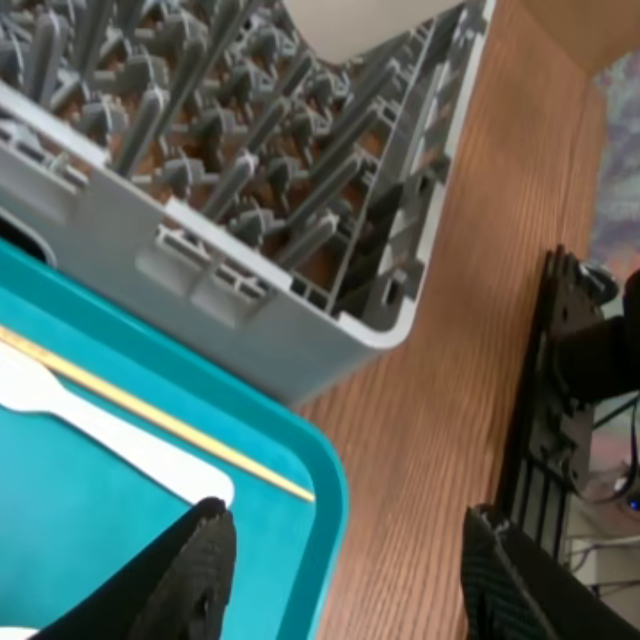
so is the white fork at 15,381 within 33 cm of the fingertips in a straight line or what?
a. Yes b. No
a
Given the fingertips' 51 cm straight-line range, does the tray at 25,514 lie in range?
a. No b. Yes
b
